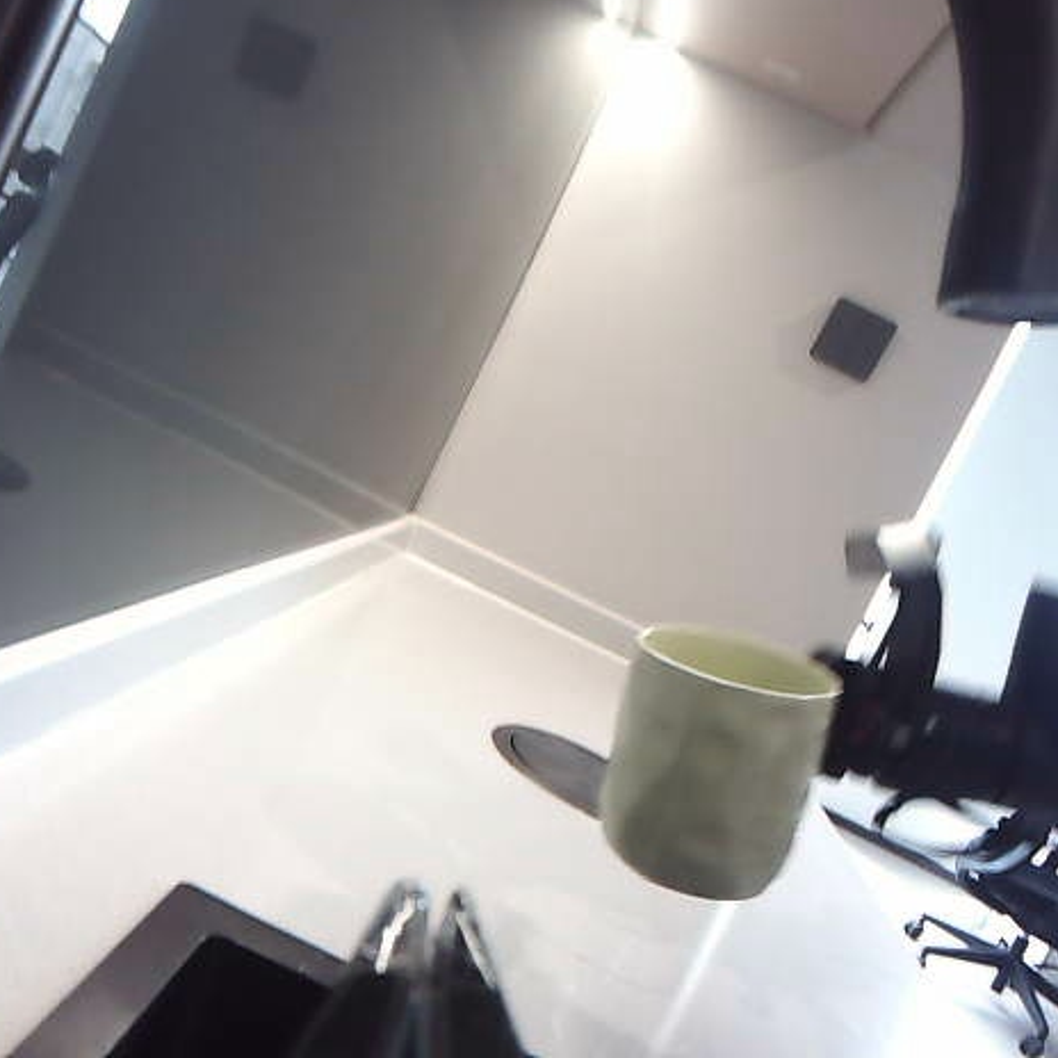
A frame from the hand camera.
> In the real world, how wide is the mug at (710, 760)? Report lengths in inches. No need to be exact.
Around 3 in, I'd say.
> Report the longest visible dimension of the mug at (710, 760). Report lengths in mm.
Probably 120 mm.
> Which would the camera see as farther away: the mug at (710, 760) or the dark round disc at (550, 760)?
The farther one is the dark round disc.
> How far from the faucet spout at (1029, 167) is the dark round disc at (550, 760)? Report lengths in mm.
Close to 741 mm.
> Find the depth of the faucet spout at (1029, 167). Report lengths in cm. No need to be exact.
Roughly 16 cm.
